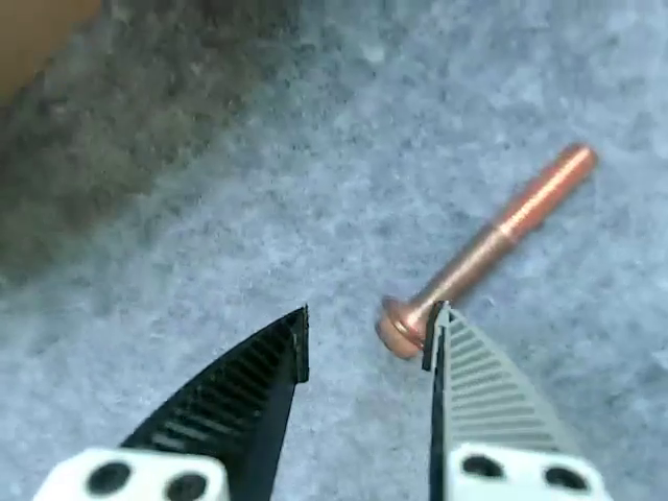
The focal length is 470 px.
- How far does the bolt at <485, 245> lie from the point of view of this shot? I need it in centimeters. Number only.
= 13.3
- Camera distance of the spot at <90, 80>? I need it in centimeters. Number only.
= 12.0
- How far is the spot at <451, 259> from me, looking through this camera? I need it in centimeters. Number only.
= 13.7
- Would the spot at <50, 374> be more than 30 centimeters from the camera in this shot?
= no
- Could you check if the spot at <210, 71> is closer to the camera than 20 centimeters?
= yes
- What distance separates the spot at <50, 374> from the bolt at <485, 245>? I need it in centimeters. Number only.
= 14.4
